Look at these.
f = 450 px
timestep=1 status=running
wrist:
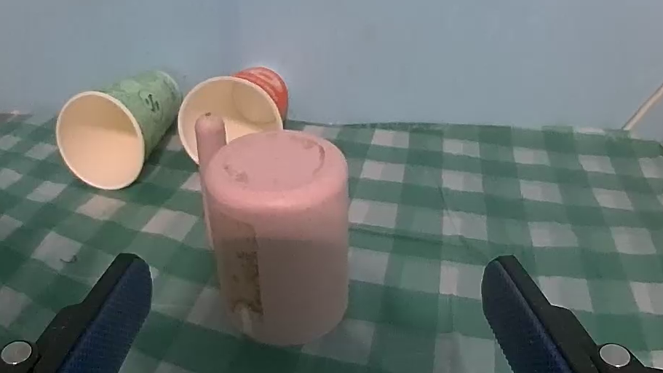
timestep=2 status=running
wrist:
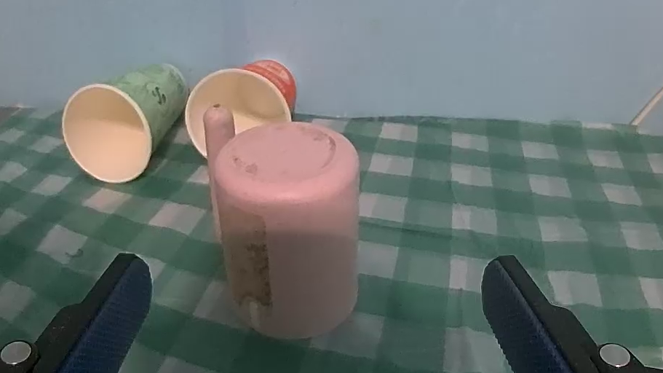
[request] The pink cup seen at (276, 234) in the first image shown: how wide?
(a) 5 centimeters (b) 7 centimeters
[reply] (b)
